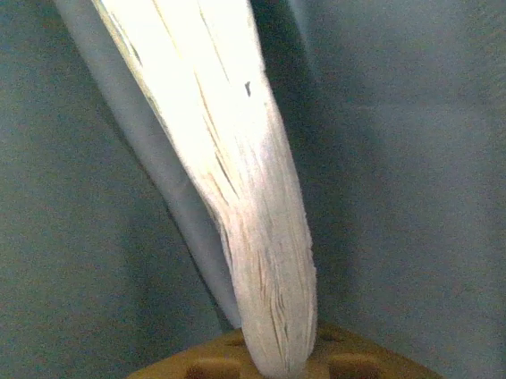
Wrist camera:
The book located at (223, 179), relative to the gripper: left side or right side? left
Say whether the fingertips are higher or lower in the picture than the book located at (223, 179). lower
